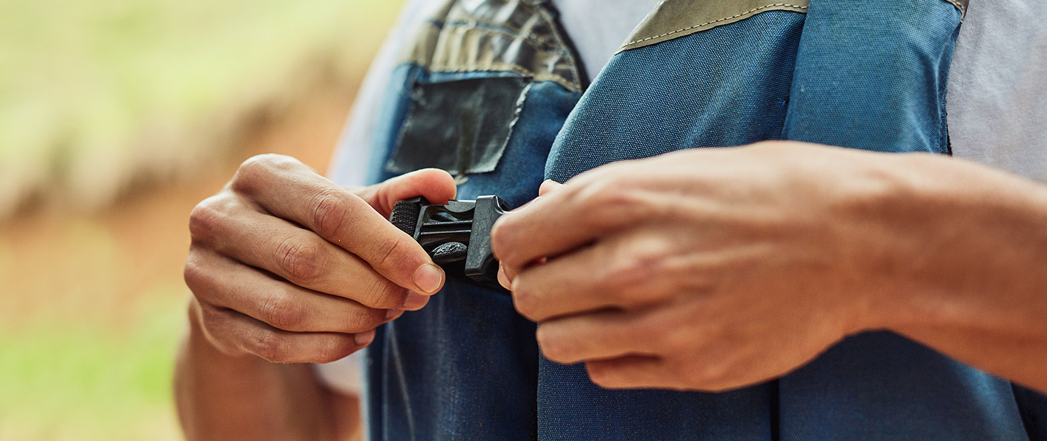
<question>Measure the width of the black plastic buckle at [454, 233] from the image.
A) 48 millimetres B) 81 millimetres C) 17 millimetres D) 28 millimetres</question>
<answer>D</answer>
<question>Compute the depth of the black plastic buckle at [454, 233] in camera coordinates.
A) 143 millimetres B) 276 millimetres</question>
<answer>B</answer>
